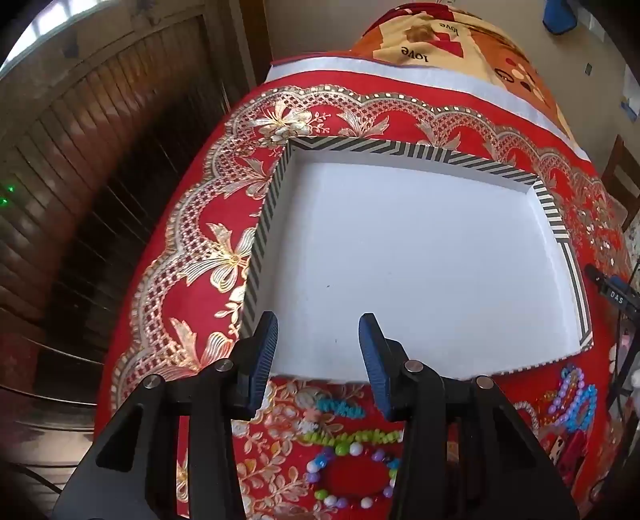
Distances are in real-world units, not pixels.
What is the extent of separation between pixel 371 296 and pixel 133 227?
0.382 meters

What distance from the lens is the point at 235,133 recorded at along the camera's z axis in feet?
1.013

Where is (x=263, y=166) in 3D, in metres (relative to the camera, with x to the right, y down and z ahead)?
(-0.063, -0.115, 0.275)

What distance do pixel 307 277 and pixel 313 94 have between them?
0.286 metres

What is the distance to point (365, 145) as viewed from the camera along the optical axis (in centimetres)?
24.1

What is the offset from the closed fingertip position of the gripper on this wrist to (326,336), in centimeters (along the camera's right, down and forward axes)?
(0.7, 2.1, 5.1)

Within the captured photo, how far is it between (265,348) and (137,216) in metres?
0.384

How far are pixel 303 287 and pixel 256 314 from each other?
0.046m

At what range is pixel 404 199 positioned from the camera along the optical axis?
23.9 centimetres

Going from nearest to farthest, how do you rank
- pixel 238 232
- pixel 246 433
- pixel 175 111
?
pixel 246 433 < pixel 238 232 < pixel 175 111

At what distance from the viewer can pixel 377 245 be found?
215 millimetres

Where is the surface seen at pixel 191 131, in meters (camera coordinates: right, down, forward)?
(-0.265, -0.275, 0.419)

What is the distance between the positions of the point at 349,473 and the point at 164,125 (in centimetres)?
54.9

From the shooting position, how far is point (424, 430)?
5.0 centimetres

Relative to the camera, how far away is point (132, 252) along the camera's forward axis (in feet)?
1.081

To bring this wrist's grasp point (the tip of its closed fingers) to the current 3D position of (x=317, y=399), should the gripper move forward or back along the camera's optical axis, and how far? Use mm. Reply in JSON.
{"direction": "forward", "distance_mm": 30}

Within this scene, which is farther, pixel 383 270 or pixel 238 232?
pixel 238 232

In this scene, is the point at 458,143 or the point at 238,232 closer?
the point at 238,232

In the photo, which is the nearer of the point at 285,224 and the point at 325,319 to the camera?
the point at 325,319

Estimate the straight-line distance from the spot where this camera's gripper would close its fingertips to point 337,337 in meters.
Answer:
0.057

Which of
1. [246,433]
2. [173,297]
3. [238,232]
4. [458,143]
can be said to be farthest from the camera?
[458,143]

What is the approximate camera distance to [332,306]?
19.2 centimetres

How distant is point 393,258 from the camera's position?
0.209 m

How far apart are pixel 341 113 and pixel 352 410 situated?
34.6 centimetres

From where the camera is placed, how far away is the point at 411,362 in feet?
0.254

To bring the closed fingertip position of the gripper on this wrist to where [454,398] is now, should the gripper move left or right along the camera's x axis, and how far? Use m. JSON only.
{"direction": "right", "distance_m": 0.046}

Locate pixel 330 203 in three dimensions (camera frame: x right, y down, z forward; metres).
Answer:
(0.013, -0.058, 0.239)
